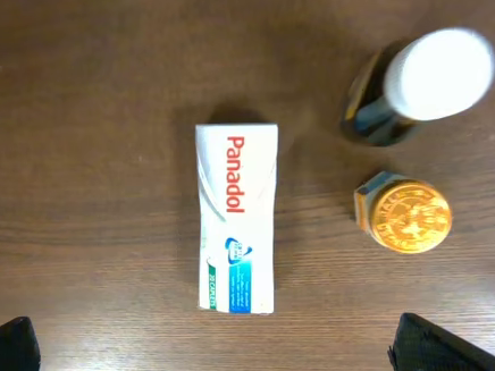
Looking at this photo, is the white cardboard Panadol box or the shiny embossed gold lid farther from where the picture was taken?
Options: the shiny embossed gold lid | the white cardboard Panadol box
-> the white cardboard Panadol box
